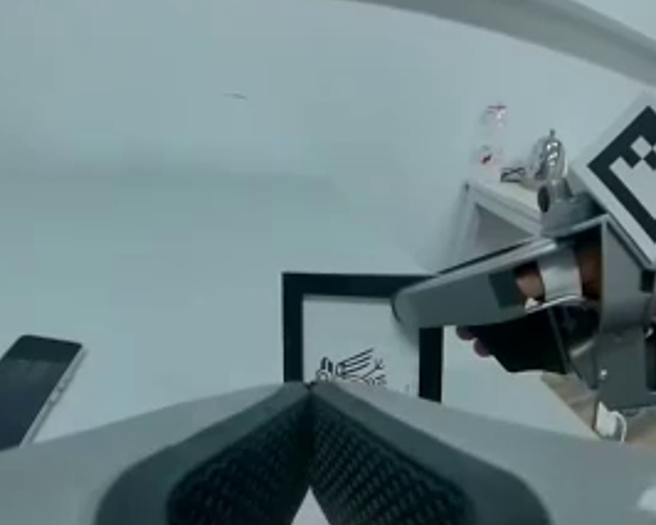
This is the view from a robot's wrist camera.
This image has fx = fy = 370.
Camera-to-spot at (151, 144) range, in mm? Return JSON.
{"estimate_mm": 1090}
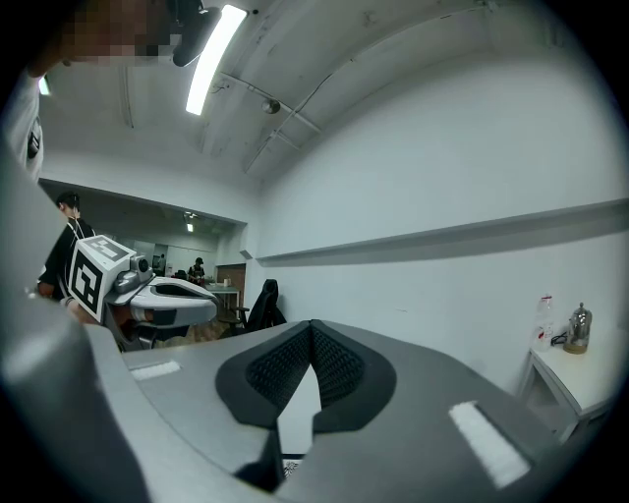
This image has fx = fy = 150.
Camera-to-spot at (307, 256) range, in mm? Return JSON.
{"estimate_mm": 1797}
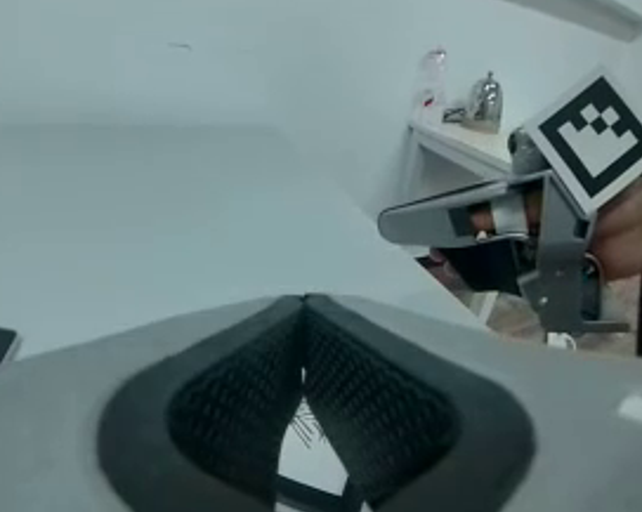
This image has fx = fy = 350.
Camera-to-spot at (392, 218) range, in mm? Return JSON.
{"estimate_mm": 248}
